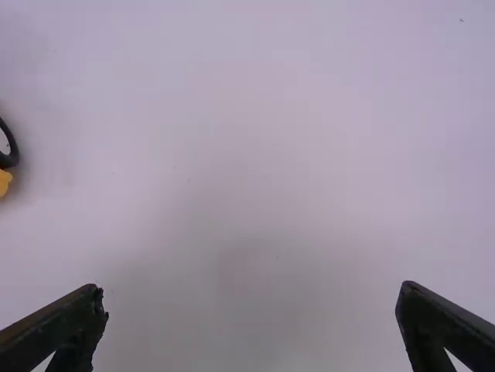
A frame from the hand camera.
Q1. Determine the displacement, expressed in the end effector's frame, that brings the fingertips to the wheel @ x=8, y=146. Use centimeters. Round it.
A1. The gripper should go 10 centimeters left, 3 centimeters up and 5 centimeters forward.

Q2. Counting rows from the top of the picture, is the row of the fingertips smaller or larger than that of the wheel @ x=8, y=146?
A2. The row number is larger for the fingertips.

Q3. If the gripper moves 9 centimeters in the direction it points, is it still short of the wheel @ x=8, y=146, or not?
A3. no

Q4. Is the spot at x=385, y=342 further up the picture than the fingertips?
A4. No.

